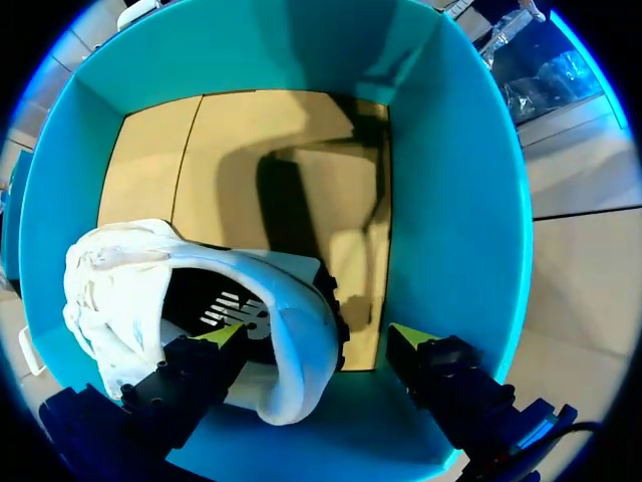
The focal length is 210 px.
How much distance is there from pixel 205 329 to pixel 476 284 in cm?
17.1

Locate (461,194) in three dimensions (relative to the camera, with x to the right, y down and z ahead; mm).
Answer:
(76, -27, 92)

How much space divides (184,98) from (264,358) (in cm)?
28.8

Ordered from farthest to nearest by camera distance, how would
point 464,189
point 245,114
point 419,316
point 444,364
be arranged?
point 245,114 → point 419,316 → point 464,189 → point 444,364

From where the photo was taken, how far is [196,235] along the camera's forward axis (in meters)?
0.172

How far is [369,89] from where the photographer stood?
0.563 ft

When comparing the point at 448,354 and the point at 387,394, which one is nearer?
the point at 448,354

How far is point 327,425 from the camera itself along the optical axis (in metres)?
0.100

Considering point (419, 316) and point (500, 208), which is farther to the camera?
point (419, 316)

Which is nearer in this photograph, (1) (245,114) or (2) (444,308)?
(2) (444,308)

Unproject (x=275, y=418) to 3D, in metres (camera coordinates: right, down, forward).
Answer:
(-0.017, 0.066, 0.060)

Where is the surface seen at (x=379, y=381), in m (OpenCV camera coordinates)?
(0.055, 0.123, 0.160)

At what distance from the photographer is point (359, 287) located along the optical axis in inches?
7.17

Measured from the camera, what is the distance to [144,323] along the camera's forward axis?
2.82 inches

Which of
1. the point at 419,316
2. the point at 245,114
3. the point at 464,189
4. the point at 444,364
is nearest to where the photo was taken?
the point at 444,364

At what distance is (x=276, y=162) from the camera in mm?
180

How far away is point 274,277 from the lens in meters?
0.097

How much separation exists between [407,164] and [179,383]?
0.198 m

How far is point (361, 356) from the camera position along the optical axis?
0.592ft

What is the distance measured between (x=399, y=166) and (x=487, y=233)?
11.9cm

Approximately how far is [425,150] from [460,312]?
11.1cm

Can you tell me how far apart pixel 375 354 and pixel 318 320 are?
0.127m

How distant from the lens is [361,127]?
18.8cm
